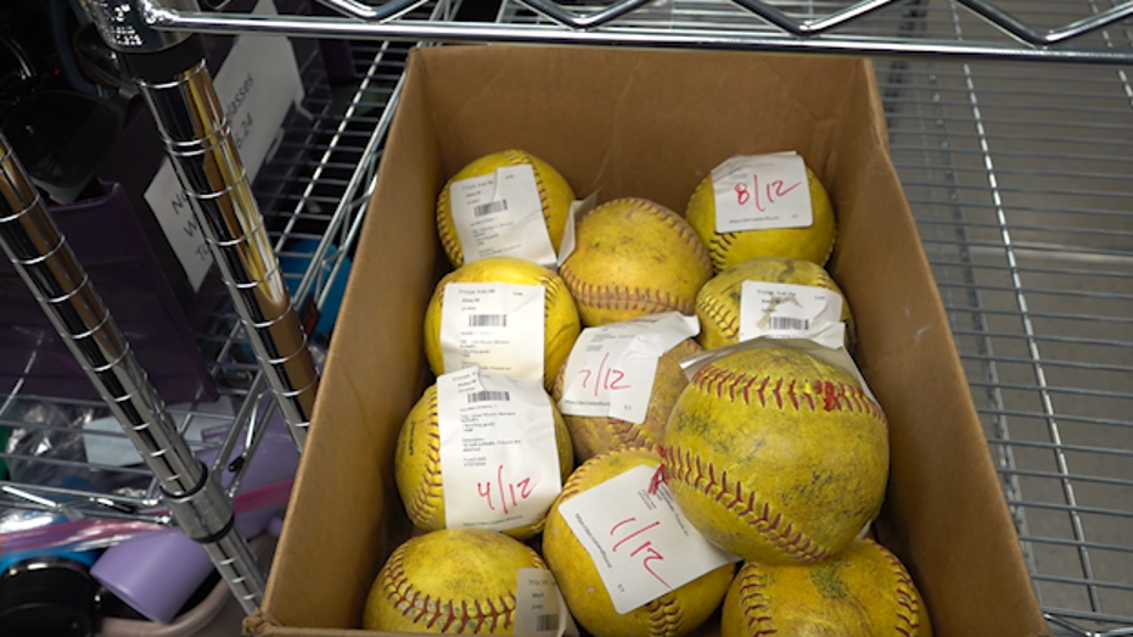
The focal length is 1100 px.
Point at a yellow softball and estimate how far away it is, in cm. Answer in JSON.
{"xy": [777, 456], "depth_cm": 46.7}
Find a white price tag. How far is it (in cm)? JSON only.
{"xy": [639, 538], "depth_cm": 50.7}
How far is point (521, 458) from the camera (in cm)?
53.5
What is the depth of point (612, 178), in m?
0.707
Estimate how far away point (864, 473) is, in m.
0.474
